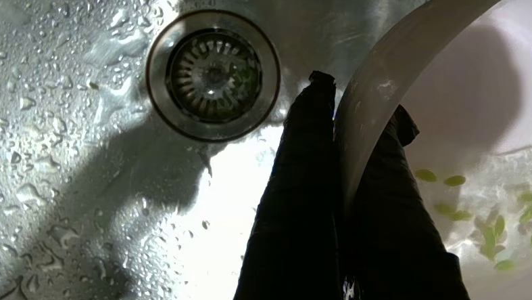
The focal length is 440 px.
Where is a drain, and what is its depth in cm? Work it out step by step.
Location: (212, 61)
Endpoints: (147, 75), (278, 75)
Size in pixels = 278 - 147 = 131 px
Physical size ≈ 12.1 cm
Depth = focal length * physical size / size in pixels = 440 * 12.1 / 131 = 40.6 cm
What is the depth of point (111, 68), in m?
0.400
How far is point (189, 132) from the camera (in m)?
0.420
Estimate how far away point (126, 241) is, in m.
0.422
